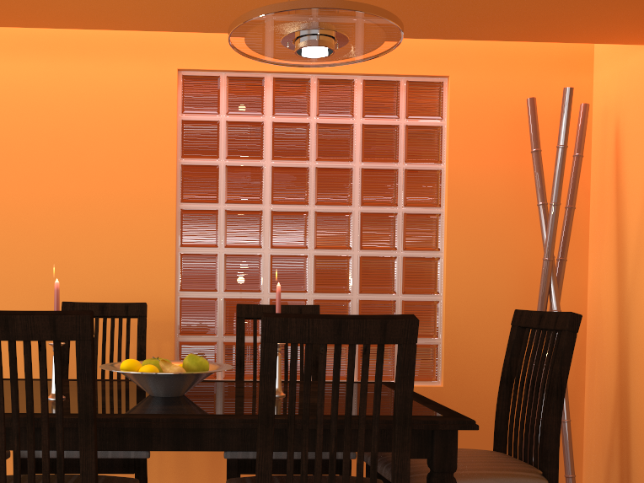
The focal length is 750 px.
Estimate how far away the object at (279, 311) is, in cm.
190.5
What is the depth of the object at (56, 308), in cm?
179.8
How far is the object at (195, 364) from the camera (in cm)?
189.9
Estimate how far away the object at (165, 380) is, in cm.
189.4
